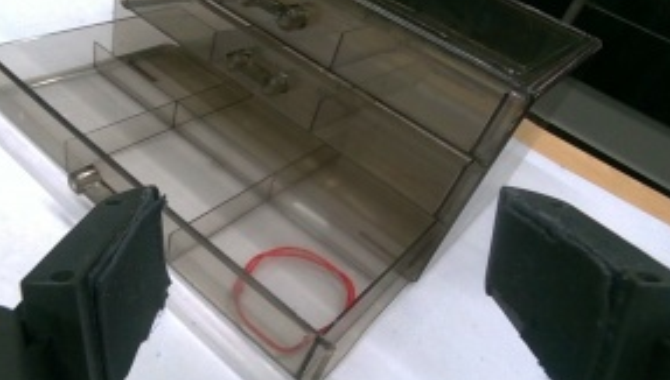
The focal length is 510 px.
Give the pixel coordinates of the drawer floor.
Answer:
(295, 297)

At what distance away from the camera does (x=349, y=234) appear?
255 mm

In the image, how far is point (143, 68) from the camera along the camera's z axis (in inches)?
11.83

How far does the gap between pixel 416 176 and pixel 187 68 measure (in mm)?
153

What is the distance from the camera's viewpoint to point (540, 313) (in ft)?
0.290

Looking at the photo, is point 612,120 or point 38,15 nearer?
point 38,15

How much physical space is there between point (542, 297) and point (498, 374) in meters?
0.151

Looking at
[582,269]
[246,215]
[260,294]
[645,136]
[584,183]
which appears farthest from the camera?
[645,136]

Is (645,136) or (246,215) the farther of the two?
(645,136)

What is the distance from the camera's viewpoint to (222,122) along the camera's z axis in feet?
0.973

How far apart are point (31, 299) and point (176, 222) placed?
4.90 inches

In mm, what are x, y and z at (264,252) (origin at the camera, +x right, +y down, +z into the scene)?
(-32, 28, 225)

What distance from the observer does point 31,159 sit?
22.7cm

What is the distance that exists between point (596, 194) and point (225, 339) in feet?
0.967

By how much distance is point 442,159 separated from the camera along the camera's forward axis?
8.45 inches

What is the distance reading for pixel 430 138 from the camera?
214 mm

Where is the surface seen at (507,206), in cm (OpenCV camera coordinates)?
(3.2, 0.3, 9.7)

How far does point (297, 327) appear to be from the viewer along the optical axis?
169mm
